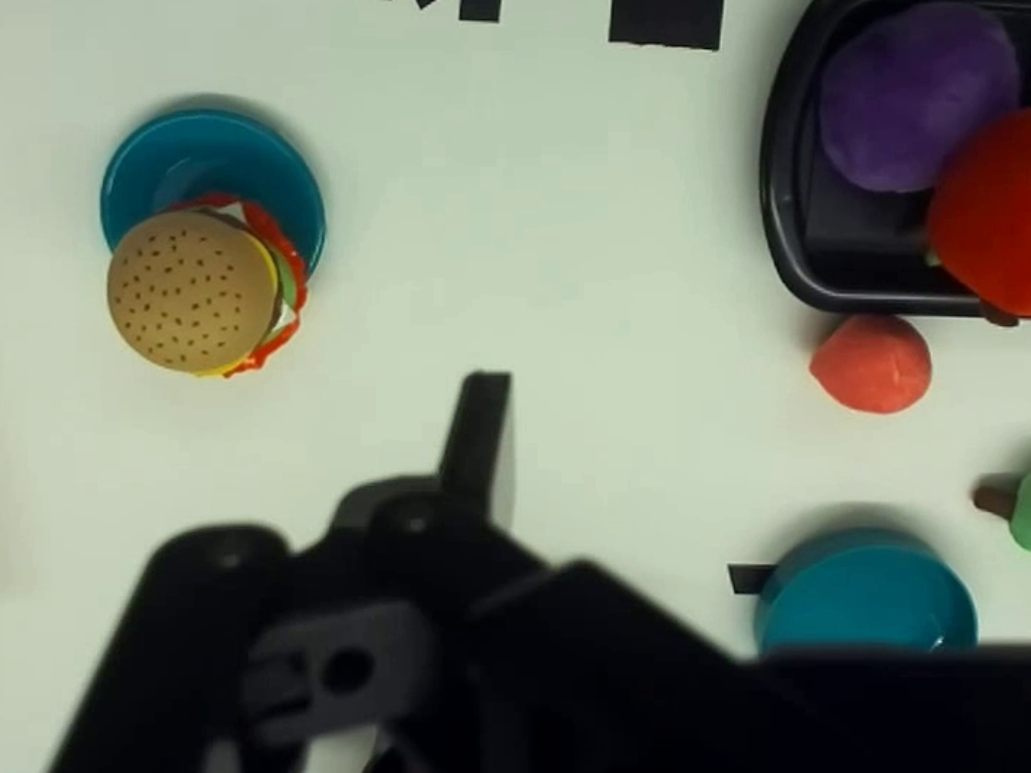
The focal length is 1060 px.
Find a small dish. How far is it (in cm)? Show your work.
Location: (215, 153)
Edges: (104, 172), (321, 194)
Span in pixels = sqrt((321 - 104)^2 + (194 - 172)^2) = 218 px
Actual span ≈ 9.8 cm
Depth = focal length * actual span / span in pixels = 1060 * 9.8 / 218 = 47.7 cm
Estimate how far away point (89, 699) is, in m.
0.09
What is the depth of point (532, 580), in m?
0.10
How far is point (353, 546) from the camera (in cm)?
11.5
